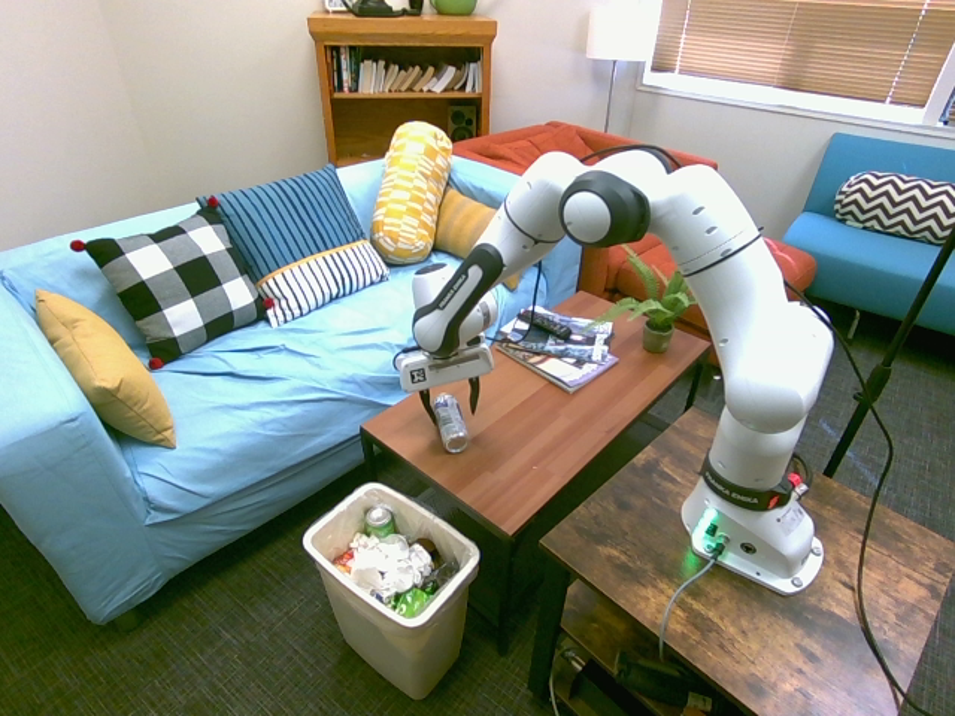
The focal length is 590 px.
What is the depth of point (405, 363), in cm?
120.1
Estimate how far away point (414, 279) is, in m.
1.14
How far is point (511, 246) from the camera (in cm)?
92.8
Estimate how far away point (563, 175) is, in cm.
84.7
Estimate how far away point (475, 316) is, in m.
1.07
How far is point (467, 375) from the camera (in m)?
1.25
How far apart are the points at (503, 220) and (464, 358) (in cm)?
38.3
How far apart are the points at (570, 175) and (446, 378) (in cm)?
53.4
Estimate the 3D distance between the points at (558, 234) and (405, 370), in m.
0.46
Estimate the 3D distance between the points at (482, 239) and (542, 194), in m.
0.13
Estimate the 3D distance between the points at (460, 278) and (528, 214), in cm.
15.7
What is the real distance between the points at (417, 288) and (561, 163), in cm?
39.8
